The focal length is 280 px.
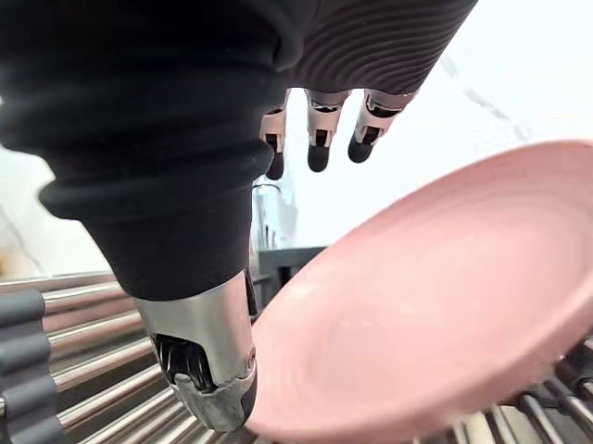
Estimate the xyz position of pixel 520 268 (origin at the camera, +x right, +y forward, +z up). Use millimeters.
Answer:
(103, 125, -16)

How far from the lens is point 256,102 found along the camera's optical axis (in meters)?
0.050

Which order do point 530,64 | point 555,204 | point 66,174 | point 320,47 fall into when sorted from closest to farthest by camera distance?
1. point 66,174
2. point 320,47
3. point 555,204
4. point 530,64

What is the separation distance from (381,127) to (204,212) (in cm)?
11.5

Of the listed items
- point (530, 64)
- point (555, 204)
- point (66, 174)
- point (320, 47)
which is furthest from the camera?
point (530, 64)

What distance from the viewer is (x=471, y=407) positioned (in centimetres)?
7.5

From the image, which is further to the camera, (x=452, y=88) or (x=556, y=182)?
(x=452, y=88)

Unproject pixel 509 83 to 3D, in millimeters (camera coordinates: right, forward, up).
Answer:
(284, 360, 193)

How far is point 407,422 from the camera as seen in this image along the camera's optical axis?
0.275 ft

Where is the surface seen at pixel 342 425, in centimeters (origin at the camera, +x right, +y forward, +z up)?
(1.6, 8.7, -5.9)

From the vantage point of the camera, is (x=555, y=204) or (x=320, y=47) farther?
(x=555, y=204)

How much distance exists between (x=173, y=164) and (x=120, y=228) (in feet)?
0.050

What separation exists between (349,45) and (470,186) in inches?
7.01

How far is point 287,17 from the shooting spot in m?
0.049

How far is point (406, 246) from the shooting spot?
0.225 m

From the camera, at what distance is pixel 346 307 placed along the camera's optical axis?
0.203 m

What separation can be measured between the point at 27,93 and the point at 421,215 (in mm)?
236

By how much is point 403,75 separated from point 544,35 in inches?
17.63

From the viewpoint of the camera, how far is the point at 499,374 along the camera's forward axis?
73 millimetres

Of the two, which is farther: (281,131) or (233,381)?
(281,131)

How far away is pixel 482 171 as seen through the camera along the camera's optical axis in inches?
7.71

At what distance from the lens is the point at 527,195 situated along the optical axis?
0.160 m

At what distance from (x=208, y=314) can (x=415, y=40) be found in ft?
0.253
